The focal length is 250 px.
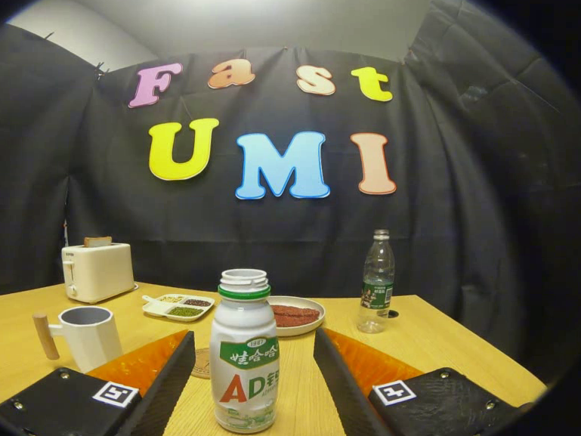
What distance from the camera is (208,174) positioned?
93.2 centimetres

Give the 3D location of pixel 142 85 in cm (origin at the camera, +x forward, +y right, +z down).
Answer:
(98.9, -76.1, -86.2)

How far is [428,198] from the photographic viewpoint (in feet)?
2.832

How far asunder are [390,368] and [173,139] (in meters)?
1.141

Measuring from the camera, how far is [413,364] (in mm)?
288

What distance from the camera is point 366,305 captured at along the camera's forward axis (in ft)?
1.438

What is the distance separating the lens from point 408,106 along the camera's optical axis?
91.9 cm

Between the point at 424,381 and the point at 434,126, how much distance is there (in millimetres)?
1140

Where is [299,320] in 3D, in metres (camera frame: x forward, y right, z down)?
(0.469, 0.024, 0.238)

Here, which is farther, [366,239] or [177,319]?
[366,239]

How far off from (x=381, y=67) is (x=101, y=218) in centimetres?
161.2

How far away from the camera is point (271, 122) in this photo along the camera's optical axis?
94.2 cm

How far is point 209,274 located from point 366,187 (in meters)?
0.702

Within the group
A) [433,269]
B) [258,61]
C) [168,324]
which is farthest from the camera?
[258,61]

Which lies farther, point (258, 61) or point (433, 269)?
point (258, 61)

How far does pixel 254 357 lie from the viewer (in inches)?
5.79

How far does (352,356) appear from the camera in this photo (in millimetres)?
106

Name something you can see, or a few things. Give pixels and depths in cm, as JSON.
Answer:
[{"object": "bottle", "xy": [243, 364], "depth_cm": 14.4}]
